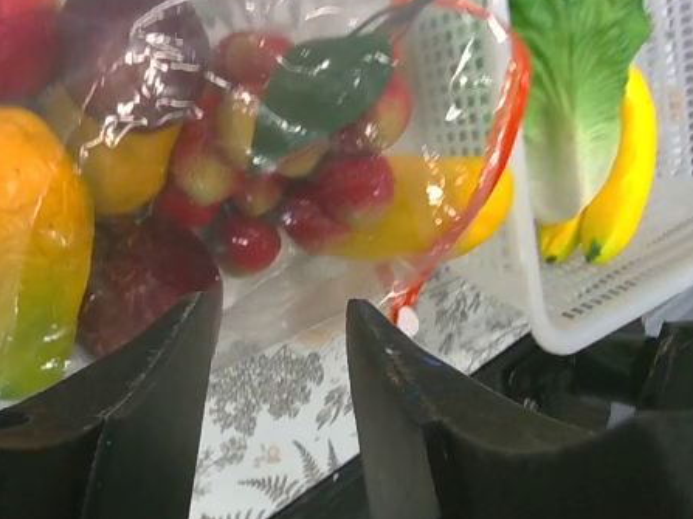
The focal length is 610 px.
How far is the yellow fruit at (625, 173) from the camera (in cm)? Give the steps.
Real span ≈ 12.9 cm
Endpoints: (596, 264), (651, 96)
Span in the image = √((651 − 596)² + (264 − 96)²) = 177 px
Depth = focal length × real span / span in the image = 610 × 12.9 / 177 = 44.5 cm
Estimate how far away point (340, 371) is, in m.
0.406
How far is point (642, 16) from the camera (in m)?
0.361
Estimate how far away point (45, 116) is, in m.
0.223
